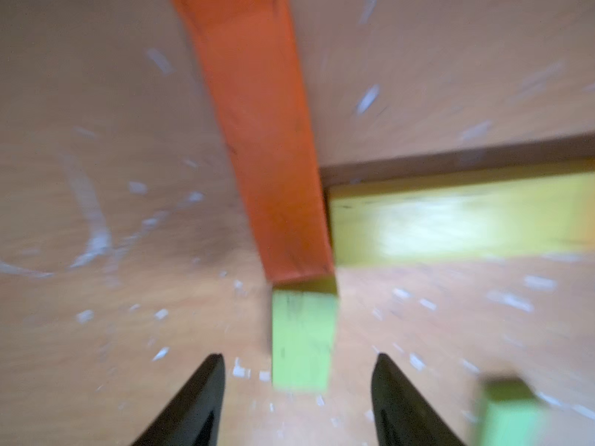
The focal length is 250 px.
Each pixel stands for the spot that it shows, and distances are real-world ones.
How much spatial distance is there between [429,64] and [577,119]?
5.8cm

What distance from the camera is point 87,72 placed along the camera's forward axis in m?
0.089

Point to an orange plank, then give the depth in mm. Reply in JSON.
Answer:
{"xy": [256, 135], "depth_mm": 83}

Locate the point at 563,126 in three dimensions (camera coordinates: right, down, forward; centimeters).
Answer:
(9.7, -3.3, 9.3)

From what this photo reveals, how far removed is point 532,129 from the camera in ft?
0.306

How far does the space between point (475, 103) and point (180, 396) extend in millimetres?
131

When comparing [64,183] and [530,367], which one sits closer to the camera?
[64,183]

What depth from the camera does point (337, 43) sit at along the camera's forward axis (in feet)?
0.275

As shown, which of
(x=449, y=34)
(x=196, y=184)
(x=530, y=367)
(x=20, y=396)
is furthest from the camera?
(x=20, y=396)

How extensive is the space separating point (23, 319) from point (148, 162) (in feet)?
0.415

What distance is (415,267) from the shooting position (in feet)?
0.389

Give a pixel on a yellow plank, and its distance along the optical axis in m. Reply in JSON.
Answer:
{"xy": [469, 220], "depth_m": 0.097}

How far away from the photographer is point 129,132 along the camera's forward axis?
0.318 ft

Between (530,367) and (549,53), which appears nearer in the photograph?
(549,53)

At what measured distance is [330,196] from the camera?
9.8 centimetres

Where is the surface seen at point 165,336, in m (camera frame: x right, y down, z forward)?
(-0.076, 0.062, 0.142)

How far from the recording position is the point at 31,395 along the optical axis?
168 millimetres

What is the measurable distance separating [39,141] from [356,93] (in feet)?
0.414

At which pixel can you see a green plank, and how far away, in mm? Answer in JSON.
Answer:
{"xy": [302, 339], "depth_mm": 119}

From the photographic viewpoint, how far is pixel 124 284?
0.419ft
